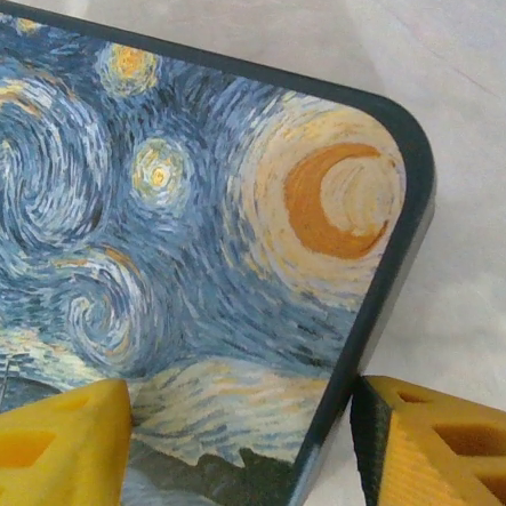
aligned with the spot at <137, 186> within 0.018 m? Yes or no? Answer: no
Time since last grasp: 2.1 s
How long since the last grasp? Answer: 2.1 s
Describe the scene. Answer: A flat, dark-edged object with rounded corners and a swirling night-sky painting on it lies on a pale, greyish surface. Two yellow gripper fingers reach in from the bottom, one over the printed face and the other beside the object's edge.
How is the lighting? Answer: The lighting is fairly bright and even, with no harsh shadows.
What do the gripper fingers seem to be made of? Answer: They seem to be made of yellow plastic, possibly 3D printed, with a dark textured pad on the right one.
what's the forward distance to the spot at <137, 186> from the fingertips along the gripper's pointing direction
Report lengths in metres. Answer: approx. 0.020 m
